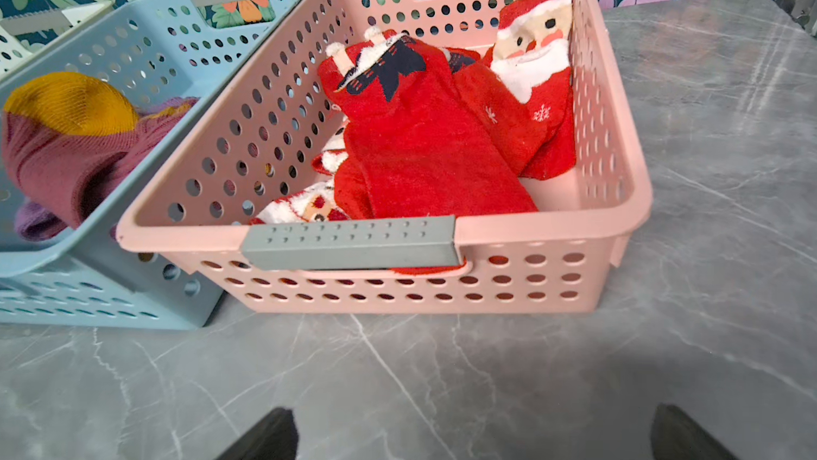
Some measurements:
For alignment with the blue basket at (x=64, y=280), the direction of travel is left.
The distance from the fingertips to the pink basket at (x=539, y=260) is 2.7 in.
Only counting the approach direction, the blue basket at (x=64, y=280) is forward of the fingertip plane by 2.9 in.
